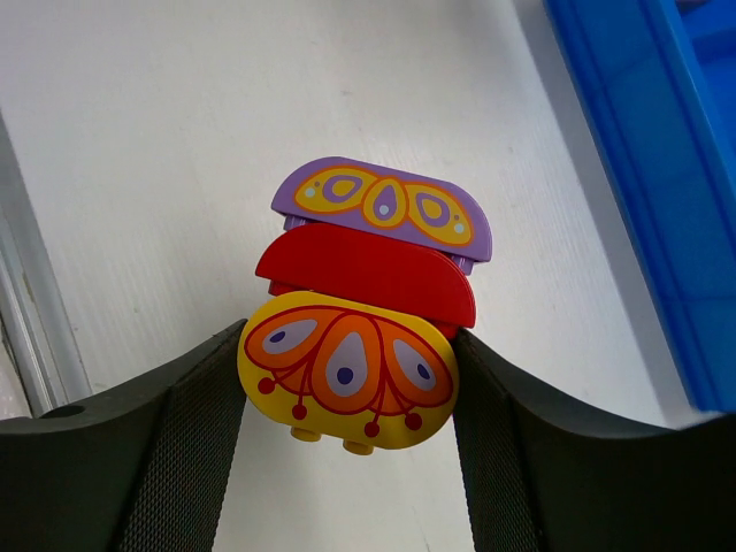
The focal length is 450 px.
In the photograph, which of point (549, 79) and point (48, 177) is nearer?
point (48, 177)

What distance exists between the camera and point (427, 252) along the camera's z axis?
0.121 meters

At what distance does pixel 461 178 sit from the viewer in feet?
1.019

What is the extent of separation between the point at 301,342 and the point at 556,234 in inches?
10.03

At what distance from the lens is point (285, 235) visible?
0.124 m

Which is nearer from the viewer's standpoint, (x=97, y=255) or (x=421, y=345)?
(x=421, y=345)

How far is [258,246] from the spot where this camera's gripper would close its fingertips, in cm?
15.1

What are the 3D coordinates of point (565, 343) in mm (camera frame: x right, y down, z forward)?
(138, 43, 315)

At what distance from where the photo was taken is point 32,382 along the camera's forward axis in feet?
0.825

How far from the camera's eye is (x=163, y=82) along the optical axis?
0.915 feet

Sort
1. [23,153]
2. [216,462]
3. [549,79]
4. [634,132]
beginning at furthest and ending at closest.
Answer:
[549,79] → [634,132] → [23,153] → [216,462]

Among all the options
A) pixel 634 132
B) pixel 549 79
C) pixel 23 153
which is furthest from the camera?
pixel 549 79

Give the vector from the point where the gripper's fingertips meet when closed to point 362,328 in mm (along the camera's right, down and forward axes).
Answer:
(5, -4, -28)

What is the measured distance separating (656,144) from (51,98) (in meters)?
0.377

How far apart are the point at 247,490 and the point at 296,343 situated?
0.188 metres

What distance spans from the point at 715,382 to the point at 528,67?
25.8 cm

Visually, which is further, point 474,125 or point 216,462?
point 474,125

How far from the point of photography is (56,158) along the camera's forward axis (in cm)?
26.4

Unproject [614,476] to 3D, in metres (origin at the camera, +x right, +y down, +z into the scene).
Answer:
(0.028, 0.022, 0.051)

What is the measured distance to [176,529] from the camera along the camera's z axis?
0.090 meters

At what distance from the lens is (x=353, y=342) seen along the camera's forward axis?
122 millimetres

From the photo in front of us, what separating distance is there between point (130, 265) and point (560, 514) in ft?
0.877

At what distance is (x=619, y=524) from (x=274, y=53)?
1.028 feet

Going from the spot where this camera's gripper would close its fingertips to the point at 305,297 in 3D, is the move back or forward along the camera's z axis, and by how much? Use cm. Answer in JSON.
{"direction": "back", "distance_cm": 2.6}

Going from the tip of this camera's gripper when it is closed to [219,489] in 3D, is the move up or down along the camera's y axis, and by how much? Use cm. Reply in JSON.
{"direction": "down", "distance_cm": 3.7}

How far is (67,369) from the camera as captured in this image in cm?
25.6

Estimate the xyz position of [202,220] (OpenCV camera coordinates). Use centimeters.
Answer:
(-10.2, -3.8, 27.6)
